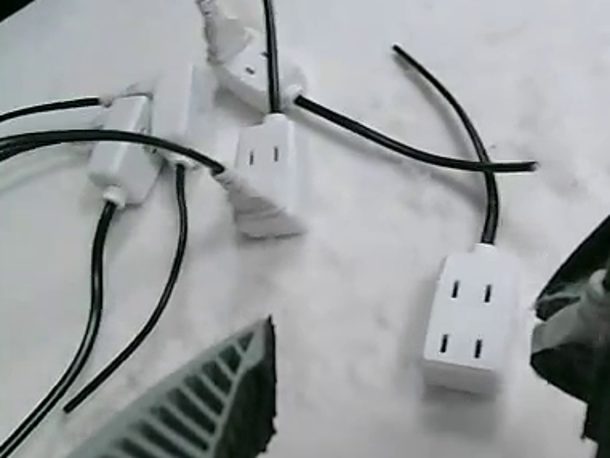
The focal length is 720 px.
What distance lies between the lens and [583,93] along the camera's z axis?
0.308 m

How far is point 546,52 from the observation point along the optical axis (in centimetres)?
32.6

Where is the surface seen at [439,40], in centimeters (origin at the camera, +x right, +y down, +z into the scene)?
(6.6, -9.2, 35.1)

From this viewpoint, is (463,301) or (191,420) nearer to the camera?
(191,420)

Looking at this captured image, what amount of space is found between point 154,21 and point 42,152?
0.103m

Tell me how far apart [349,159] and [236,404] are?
236 millimetres

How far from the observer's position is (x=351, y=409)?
0.273 metres

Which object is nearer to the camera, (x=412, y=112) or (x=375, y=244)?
(x=375, y=244)

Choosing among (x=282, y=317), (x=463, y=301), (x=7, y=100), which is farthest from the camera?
(x=7, y=100)

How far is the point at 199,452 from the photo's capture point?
9.6 centimetres

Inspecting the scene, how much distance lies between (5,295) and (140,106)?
0.373ft

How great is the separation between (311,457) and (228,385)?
172 millimetres

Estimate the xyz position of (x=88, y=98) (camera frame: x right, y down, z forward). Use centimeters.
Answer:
(-12.0, -7.2, 40.2)

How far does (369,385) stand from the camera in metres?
0.275

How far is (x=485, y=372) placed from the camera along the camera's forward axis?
0.816 ft

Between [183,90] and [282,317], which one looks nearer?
[282,317]

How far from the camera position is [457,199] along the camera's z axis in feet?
0.995

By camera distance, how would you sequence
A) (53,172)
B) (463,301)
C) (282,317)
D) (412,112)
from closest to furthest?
(463,301) < (282,317) < (412,112) < (53,172)

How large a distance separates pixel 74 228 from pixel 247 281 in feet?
0.350

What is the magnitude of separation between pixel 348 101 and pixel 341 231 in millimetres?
73

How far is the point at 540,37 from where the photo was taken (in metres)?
0.331

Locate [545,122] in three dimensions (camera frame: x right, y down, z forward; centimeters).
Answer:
(10.3, -4.6, 30.8)

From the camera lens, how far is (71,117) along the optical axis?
413 millimetres
